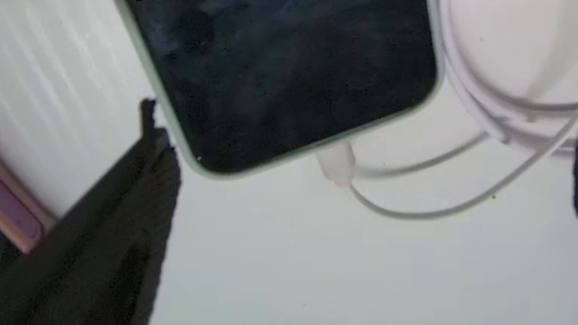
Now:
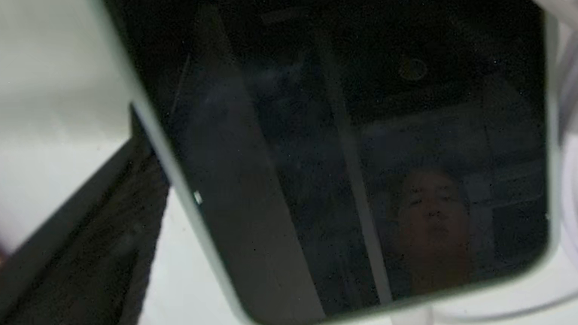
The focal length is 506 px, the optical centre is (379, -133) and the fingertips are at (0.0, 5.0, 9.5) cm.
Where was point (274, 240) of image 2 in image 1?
[215, 86]
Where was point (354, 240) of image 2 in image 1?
[282, 84]
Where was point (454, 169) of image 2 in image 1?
[355, 11]
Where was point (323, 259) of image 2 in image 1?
[257, 103]
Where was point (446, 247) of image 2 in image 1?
[357, 85]
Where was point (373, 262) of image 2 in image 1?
[298, 104]
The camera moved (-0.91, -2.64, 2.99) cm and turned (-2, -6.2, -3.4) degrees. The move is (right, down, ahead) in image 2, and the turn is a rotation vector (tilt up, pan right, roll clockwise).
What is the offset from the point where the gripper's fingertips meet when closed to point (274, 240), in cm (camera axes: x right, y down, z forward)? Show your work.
Same point in image 1: (215, 86)
Lens distortion: small
Without the rotation = (215, 86) rotated by (2, 6.2, 3.4) degrees = (264, 51)
Shift in y = 51 − 240 = -189 px
Pixels from centre = 51 − (-133) = 184 px
Depth = (focal length × move down − pixels from centre × move ahead) ÷ shift = (506 × (-2.64) − 184 × 2.99) ÷ (-189) = (-1335.84 − 550.16) ÷ (-189) = -1886 ÷ (-189) = 10.0 cm
Right of the camera ≈ -2.1 cm
Down from the camera ≈ 6.9 cm
From the fingertips = (right, down, depth) − fingertips = (-2.1, 6.9, 10.0) − (0.0, 5.0, 9.5) = (-2.1, 1.9, 0.5) cm
Would closing now pinch that exact spot? no
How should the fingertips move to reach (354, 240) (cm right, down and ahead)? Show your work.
Same point in image 1: (282, 84)
Lens distortion: small
Without the rotation = (282, 84) rotated by (2, 6.2, 3.4) degrees = (327, 56)
Shift in y = 56 − 240 = -184 px
Pixels from centre = 56 − (-133) = 189 px
Depth = (focal length × move down − pixels from centre × move ahead) ÷ shift = (506 × (-2.64) − 189 × 2.99) ÷ (-184) = (-1335.84 − 565.11) ÷ (-184) = -1900.95 ÷ (-184) = 10.3 cm
Right of the camera ≈ -0.5 cm
Down from the camera ≈ 7.1 cm
From the fingertips = (right, down, depth) − fingertips = (-0.5, 7.1, 10.3) − (0.0, 5.0, 9.5) = (-0.5, 2.1, 0.8) cm
Would closing now pinch that exact spot? no
